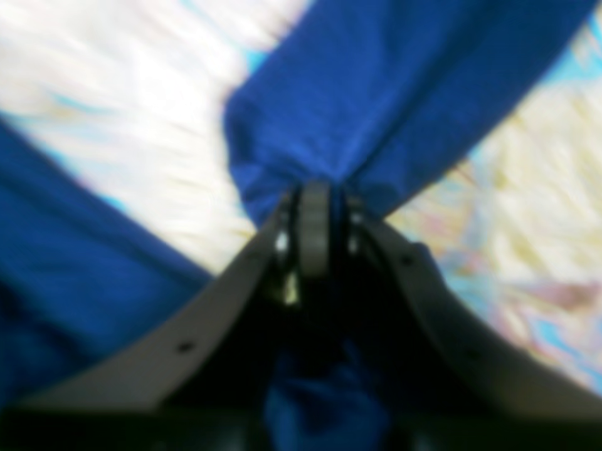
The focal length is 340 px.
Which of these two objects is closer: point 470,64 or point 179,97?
point 470,64

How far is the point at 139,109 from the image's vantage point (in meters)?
0.19

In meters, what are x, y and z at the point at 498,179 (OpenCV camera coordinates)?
(0.102, -0.024, 0.169)

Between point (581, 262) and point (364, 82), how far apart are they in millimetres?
145

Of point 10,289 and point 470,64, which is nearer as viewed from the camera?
point 470,64

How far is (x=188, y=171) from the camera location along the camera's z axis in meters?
0.19

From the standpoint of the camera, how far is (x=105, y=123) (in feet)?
0.63

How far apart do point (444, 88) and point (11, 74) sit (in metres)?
0.22

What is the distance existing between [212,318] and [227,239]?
12.6 centimetres

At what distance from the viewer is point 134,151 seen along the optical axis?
19.1 centimetres

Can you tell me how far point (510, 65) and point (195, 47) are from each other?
0.15m

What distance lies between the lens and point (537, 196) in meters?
0.17

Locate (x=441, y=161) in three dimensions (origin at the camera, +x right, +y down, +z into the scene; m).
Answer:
(0.067, -0.031, 0.159)

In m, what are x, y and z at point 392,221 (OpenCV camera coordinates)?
(0.048, -0.002, 0.177)

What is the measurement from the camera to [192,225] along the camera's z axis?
0.631ft

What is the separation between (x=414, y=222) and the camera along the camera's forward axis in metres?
0.18

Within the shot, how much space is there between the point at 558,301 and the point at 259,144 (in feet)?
0.57

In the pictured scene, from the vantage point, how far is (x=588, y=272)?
0.549ft

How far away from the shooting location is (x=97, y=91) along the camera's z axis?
0.620 ft

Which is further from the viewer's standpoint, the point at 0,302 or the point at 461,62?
the point at 0,302
